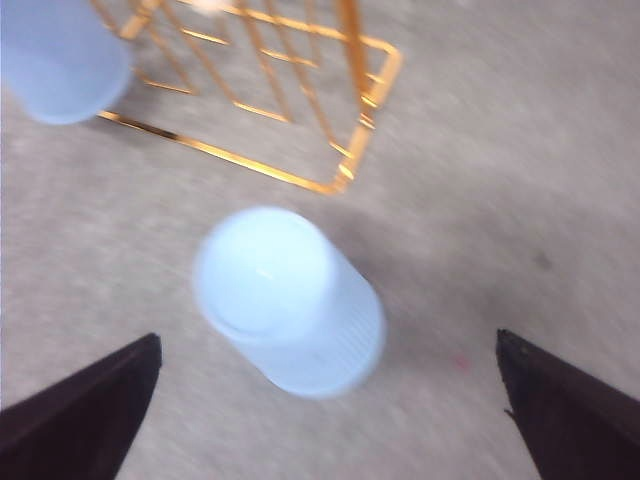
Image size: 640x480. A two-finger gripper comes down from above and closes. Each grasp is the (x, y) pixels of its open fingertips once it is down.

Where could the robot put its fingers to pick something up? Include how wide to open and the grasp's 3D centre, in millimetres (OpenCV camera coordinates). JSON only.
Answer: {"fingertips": [[228, 365], [357, 245]], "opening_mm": 78, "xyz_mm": [-15, 29, 202]}

